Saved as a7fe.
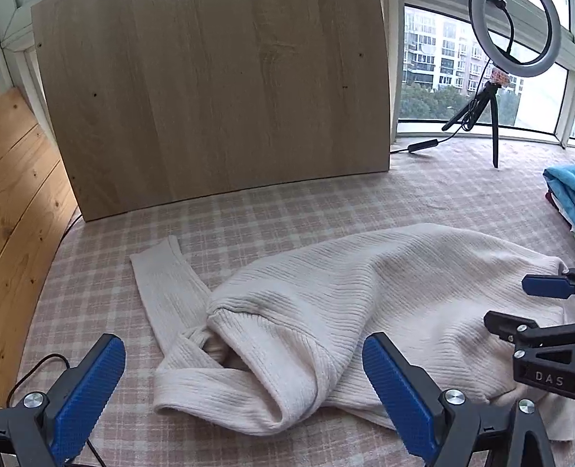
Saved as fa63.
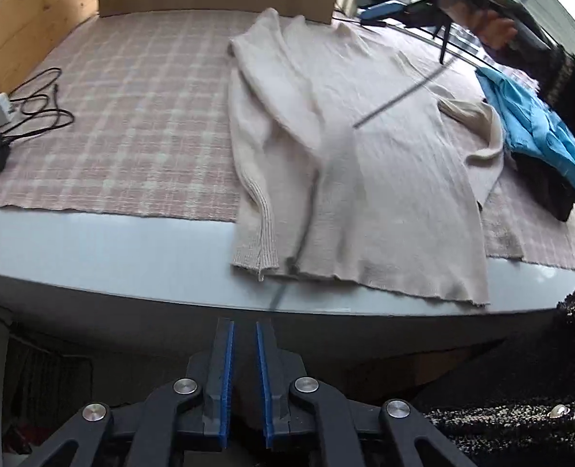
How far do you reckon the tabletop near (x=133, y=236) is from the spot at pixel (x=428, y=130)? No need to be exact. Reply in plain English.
That's roughly 382 millimeters.

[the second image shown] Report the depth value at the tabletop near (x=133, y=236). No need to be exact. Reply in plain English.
Approximately 231 millimeters.

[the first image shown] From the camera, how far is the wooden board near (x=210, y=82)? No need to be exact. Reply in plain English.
I'd say 368 millimeters.

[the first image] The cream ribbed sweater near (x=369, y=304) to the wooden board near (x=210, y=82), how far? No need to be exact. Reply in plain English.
I'd say 345 millimeters.

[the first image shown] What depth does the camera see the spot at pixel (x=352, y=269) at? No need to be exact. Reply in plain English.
I'd say 281 millimeters.

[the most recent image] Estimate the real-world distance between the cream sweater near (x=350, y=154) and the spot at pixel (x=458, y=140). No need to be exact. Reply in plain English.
I'd say 203 millimeters.

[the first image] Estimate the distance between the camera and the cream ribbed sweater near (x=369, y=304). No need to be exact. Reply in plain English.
Depth: 257 millimeters.

